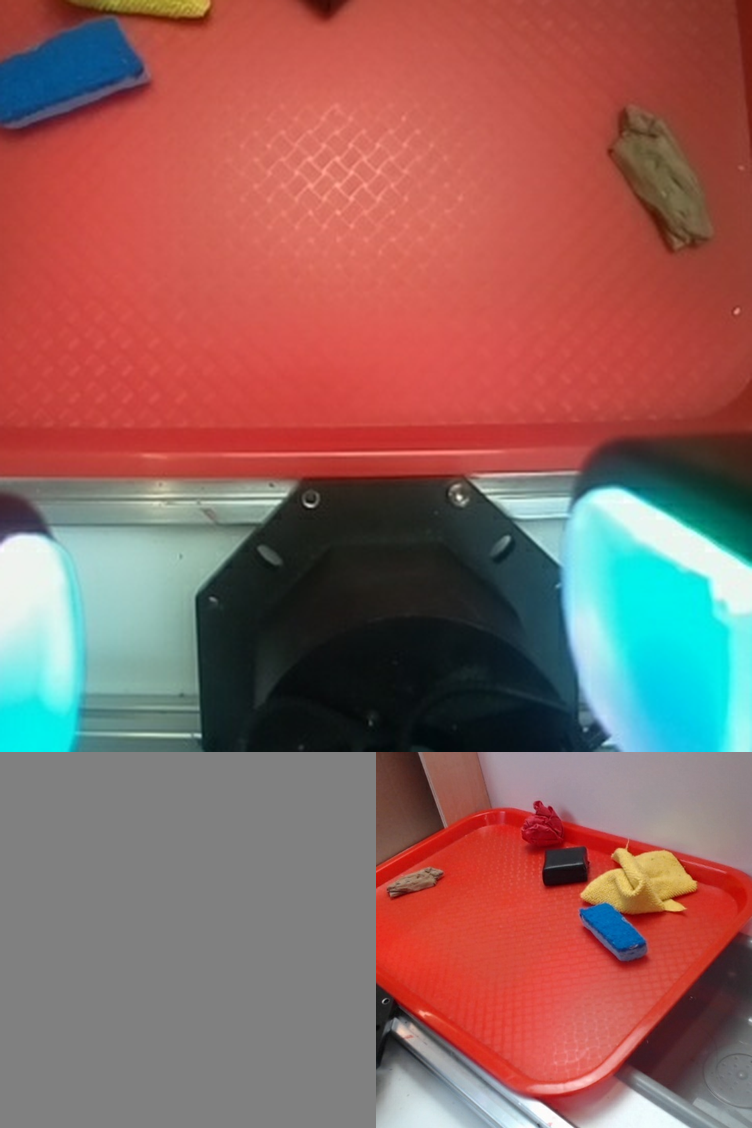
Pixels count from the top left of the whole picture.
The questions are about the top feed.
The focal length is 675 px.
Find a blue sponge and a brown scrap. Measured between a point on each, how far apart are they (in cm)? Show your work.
Blue sponge: at (58, 74), depth ≈ 27.2 cm
Brown scrap: at (663, 177), depth ≈ 27.7 cm
Difference in the image plane ≈ 25.5 cm
Depth difference = 27.7 − 27.2 = 0.5 cm
Straight-line distance = √(difference in the image plane² + depth difference²) = √(25.5² + 0.5²) = 25.5 cm
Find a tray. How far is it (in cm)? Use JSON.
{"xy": [323, 414], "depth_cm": 27.7}
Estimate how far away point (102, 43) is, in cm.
27.3
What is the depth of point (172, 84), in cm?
28.5
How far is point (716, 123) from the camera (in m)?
0.292
